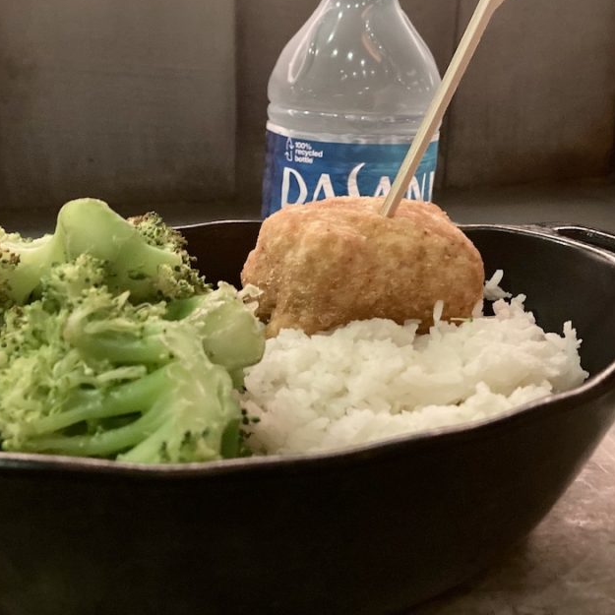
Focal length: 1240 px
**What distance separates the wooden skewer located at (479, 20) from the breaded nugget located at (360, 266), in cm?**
roughly 8.0 centimetres

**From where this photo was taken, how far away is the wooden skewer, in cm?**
roughly 36.2 centimetres

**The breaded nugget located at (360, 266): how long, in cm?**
roughly 7.0 centimetres

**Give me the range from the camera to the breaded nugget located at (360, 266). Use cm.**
roughly 35.9 centimetres

